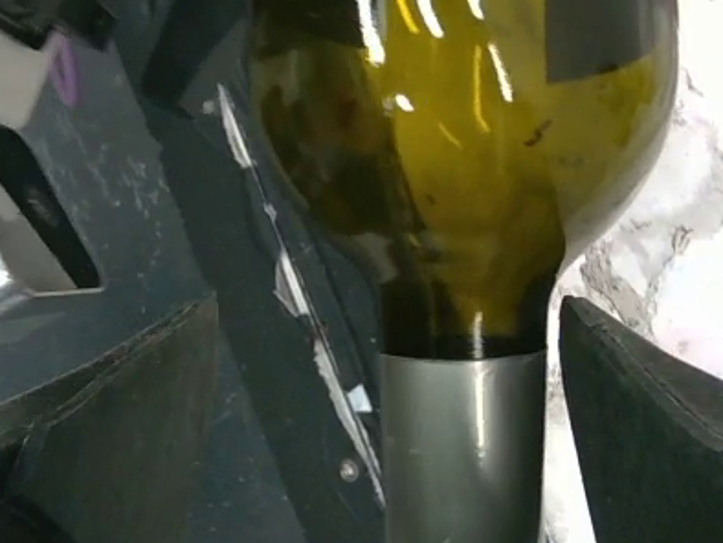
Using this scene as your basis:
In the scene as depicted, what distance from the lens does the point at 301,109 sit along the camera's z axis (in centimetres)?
10.9

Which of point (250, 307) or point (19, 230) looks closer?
point (19, 230)

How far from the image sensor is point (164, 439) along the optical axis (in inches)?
4.78

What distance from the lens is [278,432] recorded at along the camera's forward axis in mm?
453

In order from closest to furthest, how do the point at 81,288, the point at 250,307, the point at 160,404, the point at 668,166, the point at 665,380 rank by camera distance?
the point at 665,380
the point at 160,404
the point at 81,288
the point at 668,166
the point at 250,307

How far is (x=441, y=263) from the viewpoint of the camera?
10.9 cm

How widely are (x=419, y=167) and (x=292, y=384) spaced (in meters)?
0.358

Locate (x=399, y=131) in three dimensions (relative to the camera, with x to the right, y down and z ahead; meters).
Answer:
(0.005, -0.020, 0.101)

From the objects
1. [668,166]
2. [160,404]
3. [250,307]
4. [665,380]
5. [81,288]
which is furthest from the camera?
[250,307]

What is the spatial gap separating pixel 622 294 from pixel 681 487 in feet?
0.965

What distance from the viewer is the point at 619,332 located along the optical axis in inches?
4.73

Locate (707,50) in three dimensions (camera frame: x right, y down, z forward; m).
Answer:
(0.169, -0.108, 0.333)

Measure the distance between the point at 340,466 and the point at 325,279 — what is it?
0.365ft

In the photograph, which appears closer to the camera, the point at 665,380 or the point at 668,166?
the point at 665,380

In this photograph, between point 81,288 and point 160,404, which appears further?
point 81,288

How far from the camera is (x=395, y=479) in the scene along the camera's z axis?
0.391ft

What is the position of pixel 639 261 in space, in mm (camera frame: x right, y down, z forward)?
(141, -5, 356)

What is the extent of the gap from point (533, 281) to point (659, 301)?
0.271 meters

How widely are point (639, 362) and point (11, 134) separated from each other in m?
0.133

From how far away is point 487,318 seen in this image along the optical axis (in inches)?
4.37

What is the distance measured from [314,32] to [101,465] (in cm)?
6.6

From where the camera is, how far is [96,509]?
97mm

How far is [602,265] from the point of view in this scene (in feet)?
1.193
